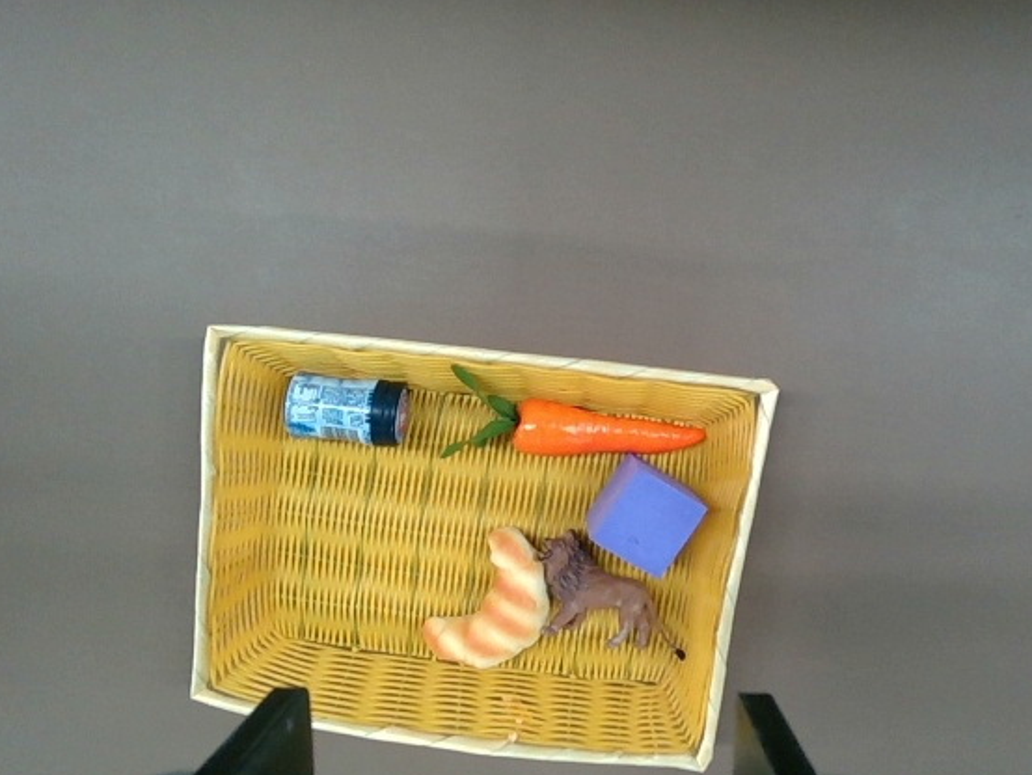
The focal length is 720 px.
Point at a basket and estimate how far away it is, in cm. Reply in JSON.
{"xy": [336, 544], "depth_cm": 56.8}
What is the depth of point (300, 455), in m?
0.557
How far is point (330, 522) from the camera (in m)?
0.565
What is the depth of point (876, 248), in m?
0.537
